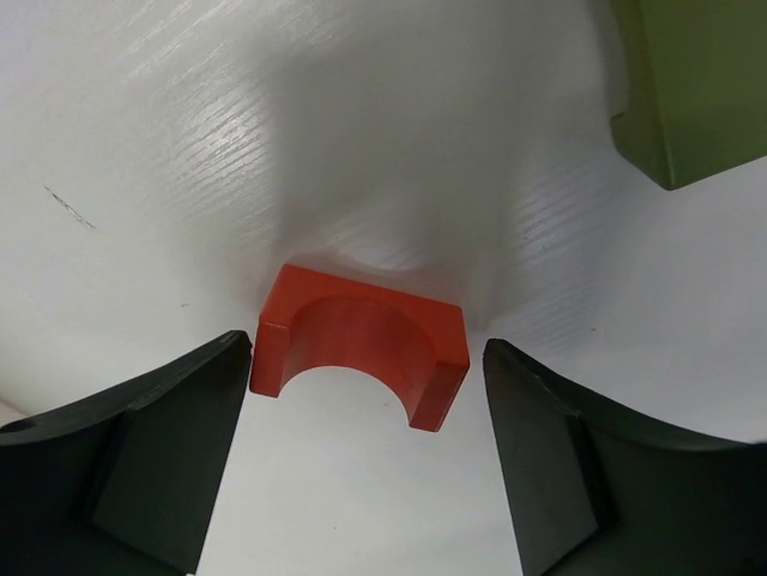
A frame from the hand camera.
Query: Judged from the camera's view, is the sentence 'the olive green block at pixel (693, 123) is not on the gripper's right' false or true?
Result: False.
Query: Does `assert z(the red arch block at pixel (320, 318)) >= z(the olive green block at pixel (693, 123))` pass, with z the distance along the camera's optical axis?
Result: Yes.
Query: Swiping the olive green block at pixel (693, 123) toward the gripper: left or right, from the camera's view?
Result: Left.
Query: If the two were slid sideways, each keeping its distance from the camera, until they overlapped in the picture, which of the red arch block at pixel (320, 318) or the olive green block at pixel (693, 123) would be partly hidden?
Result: The red arch block.
